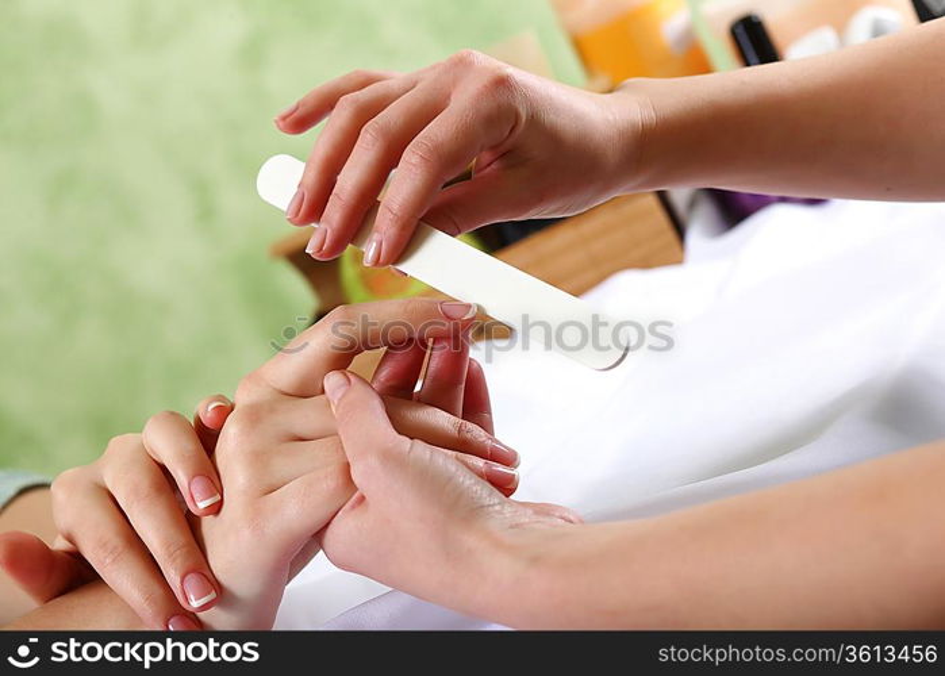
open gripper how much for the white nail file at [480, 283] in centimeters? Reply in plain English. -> Looks like 2cm.
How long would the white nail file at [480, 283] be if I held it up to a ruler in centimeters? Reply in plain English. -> Roughly 16cm at its longest.
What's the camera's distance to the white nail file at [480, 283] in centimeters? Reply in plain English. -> Approximately 60cm.
